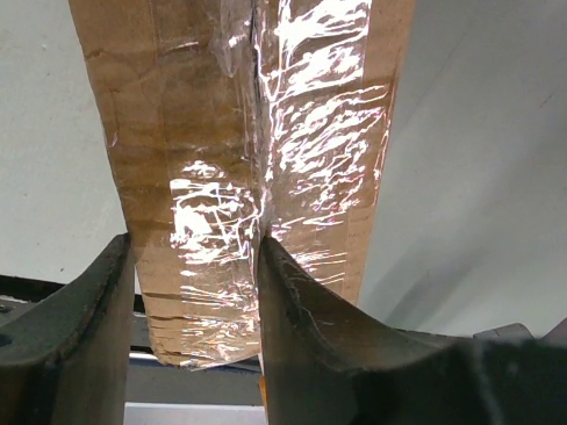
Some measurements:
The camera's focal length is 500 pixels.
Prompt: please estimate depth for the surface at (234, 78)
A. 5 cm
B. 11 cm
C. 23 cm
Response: B. 11 cm

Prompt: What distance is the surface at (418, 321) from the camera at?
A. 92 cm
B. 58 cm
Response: B. 58 cm

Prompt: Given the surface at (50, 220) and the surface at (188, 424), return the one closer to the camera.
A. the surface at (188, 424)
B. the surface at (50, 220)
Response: B. the surface at (50, 220)

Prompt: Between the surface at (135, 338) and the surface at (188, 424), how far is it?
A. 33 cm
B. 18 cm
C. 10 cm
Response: B. 18 cm

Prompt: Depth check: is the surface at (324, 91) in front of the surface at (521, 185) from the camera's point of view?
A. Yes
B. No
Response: A. Yes

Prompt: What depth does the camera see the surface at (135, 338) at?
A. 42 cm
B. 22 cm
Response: A. 42 cm

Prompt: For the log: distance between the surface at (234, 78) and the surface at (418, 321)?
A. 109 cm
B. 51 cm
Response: B. 51 cm

